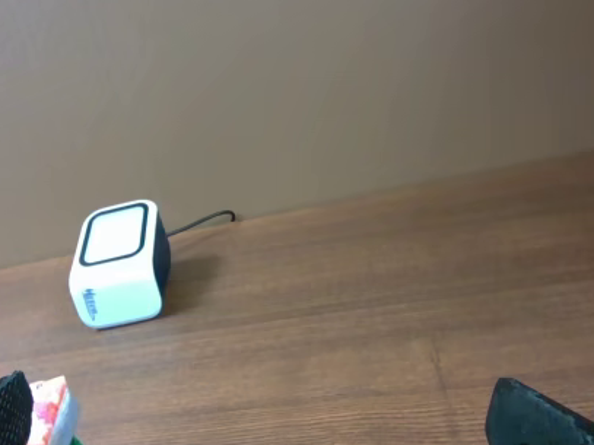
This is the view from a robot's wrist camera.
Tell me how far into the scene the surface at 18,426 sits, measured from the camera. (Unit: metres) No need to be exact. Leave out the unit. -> 0.09
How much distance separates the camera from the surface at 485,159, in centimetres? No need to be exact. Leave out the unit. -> 62
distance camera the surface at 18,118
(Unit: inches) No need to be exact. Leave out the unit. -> 23
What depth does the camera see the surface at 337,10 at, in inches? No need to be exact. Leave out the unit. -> 21
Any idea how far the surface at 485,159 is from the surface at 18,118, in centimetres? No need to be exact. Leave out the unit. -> 60
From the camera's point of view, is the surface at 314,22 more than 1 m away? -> no
